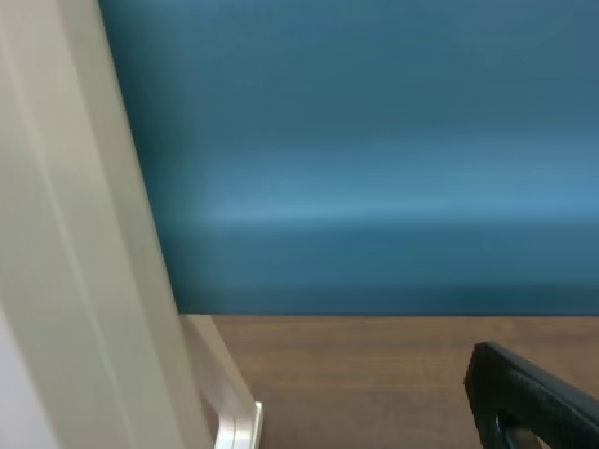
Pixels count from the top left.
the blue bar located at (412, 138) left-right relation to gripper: right
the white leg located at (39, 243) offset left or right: left: 2.9 cm
